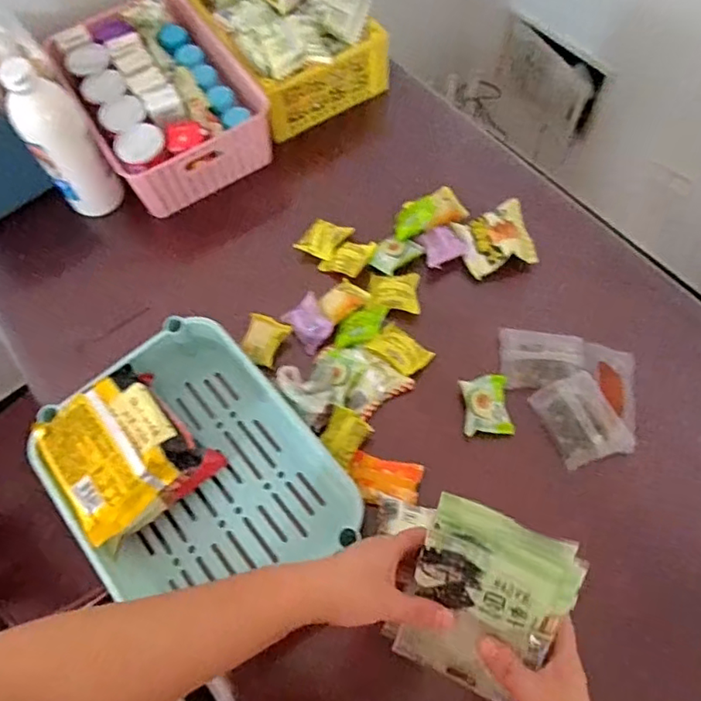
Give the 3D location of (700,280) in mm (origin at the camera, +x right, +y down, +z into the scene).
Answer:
(831, -166, 1365)

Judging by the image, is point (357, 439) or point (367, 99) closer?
point (357, 439)

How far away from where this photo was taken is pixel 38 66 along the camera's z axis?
74.4 cm

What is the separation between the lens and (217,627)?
0.42m

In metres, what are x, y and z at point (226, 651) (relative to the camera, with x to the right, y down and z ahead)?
(-0.092, 0.223, 0.427)

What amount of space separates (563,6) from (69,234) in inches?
45.98

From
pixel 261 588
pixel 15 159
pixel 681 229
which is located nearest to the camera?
pixel 261 588

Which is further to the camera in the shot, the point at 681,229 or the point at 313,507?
the point at 681,229

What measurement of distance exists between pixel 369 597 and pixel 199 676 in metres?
0.14

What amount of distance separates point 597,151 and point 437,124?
2.205 feet

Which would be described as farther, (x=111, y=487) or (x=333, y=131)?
(x=333, y=131)

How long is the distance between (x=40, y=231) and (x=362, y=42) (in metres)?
0.57

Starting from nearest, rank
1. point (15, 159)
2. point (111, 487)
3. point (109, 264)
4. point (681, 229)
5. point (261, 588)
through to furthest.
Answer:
point (261, 588), point (111, 487), point (15, 159), point (109, 264), point (681, 229)

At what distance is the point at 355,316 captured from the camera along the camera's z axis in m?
0.75

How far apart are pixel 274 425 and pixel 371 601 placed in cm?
30.4

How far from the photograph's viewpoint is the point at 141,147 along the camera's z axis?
78.5 cm

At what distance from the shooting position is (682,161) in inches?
50.71

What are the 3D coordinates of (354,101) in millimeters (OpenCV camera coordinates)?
(7, -407, 942)

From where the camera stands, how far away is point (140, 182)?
80.5cm

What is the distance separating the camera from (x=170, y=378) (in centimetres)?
75.2

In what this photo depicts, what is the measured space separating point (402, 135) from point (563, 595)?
74.7 centimetres

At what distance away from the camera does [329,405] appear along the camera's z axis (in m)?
0.68

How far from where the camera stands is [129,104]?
0.80 metres
